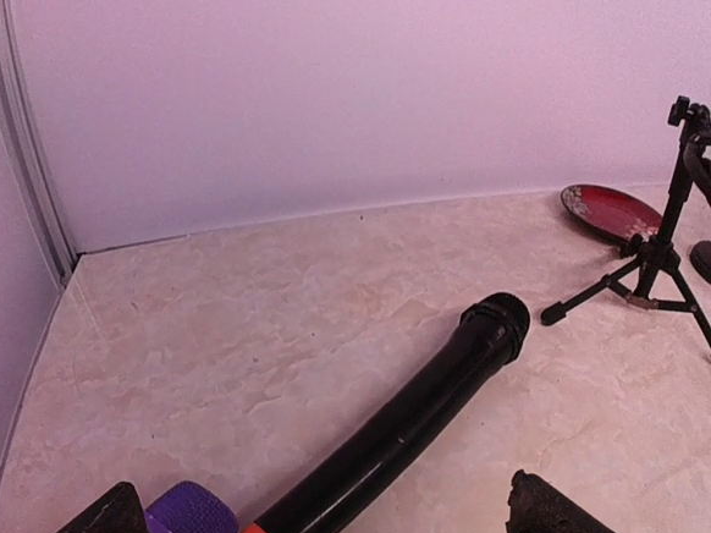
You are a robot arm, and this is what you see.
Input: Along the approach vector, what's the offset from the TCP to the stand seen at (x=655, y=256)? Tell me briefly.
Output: The stand seen at (x=655, y=256): 21.0 centimeters.
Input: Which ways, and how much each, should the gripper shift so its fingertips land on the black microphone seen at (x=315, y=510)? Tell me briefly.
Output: You'd move 0.4 centimeters to the left, 9.1 centimeters down and 6.4 centimeters forward.
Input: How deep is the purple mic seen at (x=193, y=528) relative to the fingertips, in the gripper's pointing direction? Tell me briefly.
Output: About 4.5 centimeters, forward only.
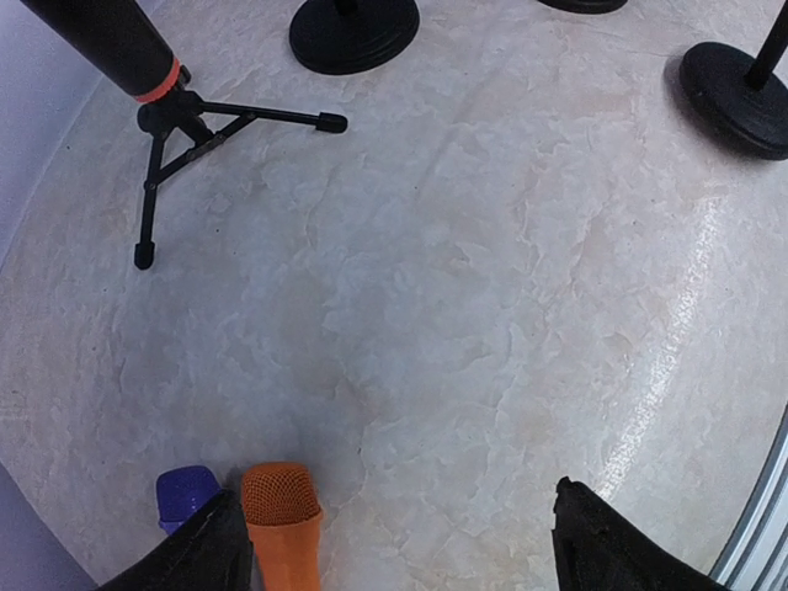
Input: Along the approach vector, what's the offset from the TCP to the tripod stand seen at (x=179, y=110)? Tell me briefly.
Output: The tripod stand seen at (x=179, y=110): 21.3 centimeters.
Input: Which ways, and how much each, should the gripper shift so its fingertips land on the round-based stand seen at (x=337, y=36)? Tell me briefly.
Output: You'd move 4.5 centimeters to the left, 13.9 centimeters up and 29.7 centimeters forward.
